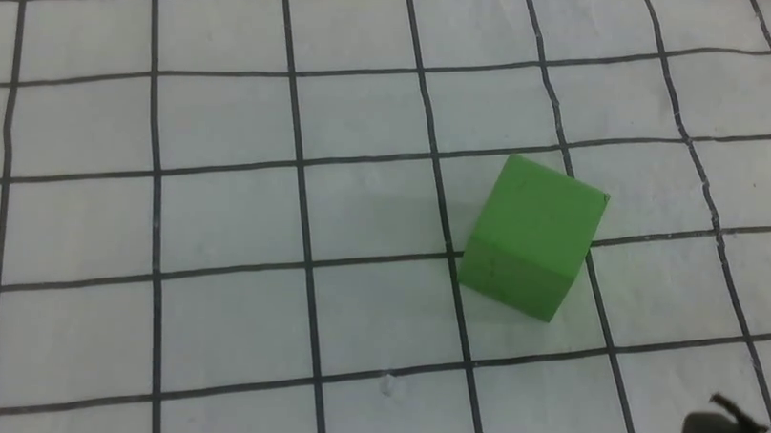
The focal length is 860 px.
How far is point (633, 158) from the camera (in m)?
0.323
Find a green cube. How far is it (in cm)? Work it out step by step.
Pixel: (534, 234)
Opposite edges: (502, 304), (560, 173)
Size in the image = sqrt((560 - 502)^2 + (304 - 173)^2) = 143 px
Actual size: about 4.7 cm
Distance = focal length * actual size / size in the image = 860 * 4.7 / 143 = 28.3 cm
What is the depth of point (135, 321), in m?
0.275
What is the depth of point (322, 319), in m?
0.281
